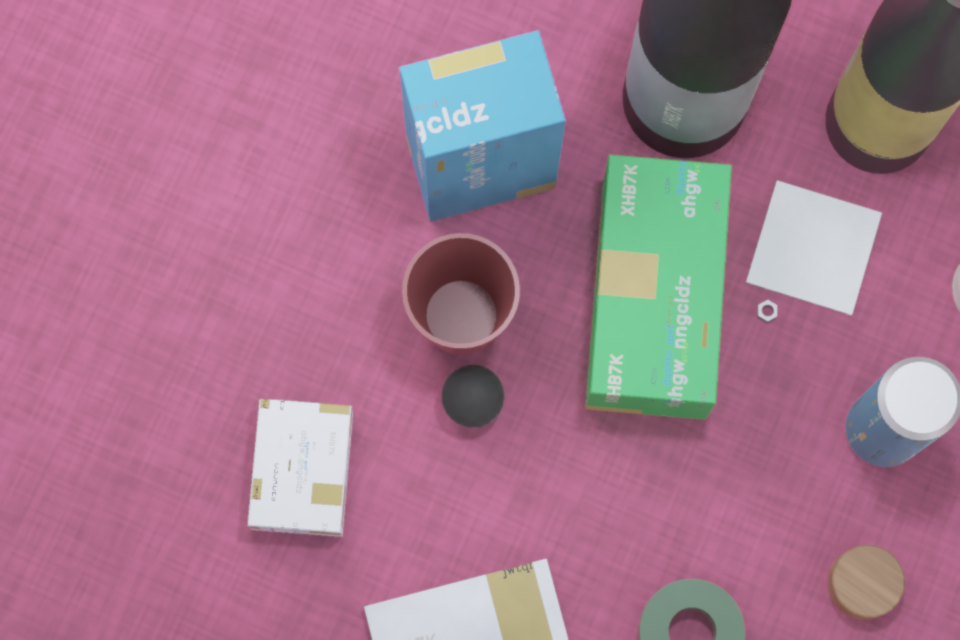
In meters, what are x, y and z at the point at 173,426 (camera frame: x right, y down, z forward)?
(-0.209, 0.073, 1.562)

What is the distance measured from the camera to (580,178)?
5.240 ft

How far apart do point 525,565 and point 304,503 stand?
15.4 centimetres

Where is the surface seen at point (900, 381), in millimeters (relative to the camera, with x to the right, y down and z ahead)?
(263, 39, 1434)

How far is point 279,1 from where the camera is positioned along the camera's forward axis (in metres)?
1.622

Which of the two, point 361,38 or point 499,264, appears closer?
point 499,264

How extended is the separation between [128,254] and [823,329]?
483 millimetres

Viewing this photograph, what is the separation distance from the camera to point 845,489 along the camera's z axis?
1556mm

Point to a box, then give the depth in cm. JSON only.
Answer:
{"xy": [483, 125], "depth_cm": 142.9}

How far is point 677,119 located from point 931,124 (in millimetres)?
165

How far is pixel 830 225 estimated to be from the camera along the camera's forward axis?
5.211 ft

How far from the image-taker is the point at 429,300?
157.4 centimetres

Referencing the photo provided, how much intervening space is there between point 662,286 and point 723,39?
0.210 m

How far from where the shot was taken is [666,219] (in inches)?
59.91

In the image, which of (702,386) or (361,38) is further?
(361,38)

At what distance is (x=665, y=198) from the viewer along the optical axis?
152.4cm

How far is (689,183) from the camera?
1527mm
